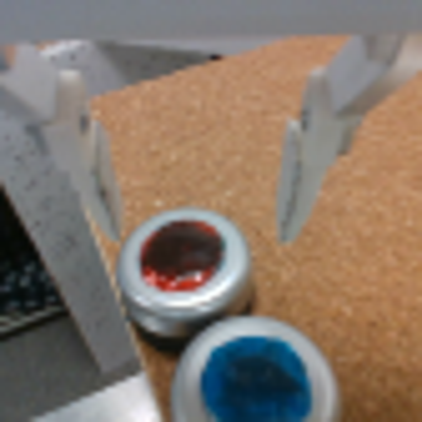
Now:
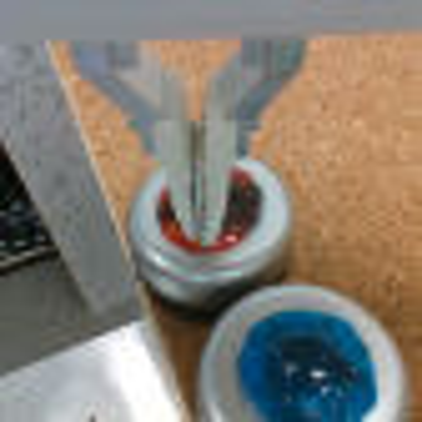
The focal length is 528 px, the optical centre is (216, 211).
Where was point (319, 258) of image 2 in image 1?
[279, 298]
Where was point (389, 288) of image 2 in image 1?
[337, 322]
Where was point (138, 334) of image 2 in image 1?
[142, 385]
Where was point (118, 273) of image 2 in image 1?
[126, 331]
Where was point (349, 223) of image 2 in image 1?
[306, 267]
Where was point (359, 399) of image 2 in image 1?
[294, 404]
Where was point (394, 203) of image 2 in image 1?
[344, 249]
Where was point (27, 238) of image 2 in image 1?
[39, 299]
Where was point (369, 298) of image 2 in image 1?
[320, 331]
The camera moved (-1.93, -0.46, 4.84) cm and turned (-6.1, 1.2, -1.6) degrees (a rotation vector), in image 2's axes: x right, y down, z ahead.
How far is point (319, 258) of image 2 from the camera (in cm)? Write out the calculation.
Same point in image 1: (279, 298)
Lens distortion: small
Corrected for the turn = (279, 298) rotated by (6.1, -1.2, 1.6) degrees = (265, 242)
Disparity in x = 265 − 319 = -54 px
Pixels from centre = 265 − 216 = 49 px
Depth = (focal length × move right − pixels from centre × move ahead) / disparity = (528 × (-1.93) − 49 × 4.84) / (-54) = (-1019.04 − 237.16) / (-54) = -1256.2 / (-54) = 23.3 cm
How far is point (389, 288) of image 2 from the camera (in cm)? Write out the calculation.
Same point in image 1: (337, 322)
Lens distortion: small
Corrected for the turn = (337, 322) rotated by (6.1, -1.2, 1.6) degrees = (321, 267)
Disparity in x = 321 − 389 = -68 px
Pixels from centre = 321 − 216 = 105 px
Depth = (focal length × move right − pixels from centre × move ahead) / disparity = (528 × (-1.93) − 105 × 4.84) / (-68) = (-1019.04 − 508.2) / (-68) = -1527.24 / (-68) = 22.5 cm
